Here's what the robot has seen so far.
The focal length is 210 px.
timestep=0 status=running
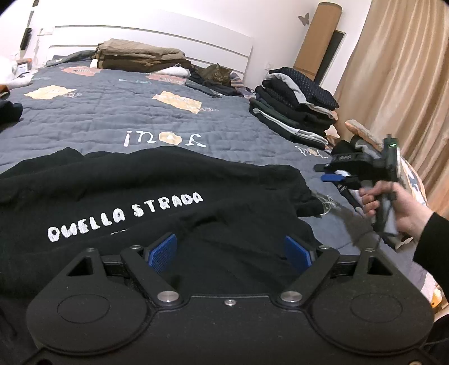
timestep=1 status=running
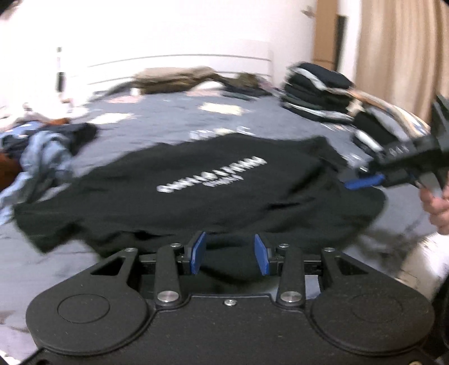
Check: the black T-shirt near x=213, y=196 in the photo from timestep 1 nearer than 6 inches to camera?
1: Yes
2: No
2
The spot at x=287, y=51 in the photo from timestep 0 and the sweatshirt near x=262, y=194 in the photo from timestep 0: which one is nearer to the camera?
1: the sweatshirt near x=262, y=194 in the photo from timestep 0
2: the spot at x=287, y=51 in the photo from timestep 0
1
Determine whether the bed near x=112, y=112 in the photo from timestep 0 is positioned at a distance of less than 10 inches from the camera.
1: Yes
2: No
2
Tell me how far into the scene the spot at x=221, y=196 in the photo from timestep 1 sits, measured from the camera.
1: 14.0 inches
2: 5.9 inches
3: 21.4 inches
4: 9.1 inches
1
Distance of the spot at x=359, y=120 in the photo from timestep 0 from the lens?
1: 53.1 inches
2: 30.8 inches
1
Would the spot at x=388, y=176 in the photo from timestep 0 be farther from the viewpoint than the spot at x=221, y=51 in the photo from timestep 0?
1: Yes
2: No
2
